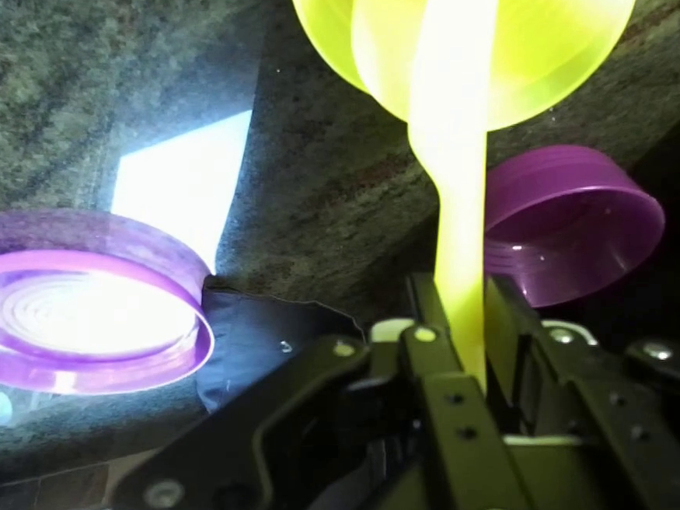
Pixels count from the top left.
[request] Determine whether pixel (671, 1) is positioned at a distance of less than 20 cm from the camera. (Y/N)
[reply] N.
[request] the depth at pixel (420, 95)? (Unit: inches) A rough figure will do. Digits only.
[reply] 6
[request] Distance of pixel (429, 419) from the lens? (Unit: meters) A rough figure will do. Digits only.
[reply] 0.09
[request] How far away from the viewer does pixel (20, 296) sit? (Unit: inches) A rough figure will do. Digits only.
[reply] 15
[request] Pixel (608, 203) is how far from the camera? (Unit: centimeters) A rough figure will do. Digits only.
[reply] 35
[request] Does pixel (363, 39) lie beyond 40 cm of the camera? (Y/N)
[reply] N.
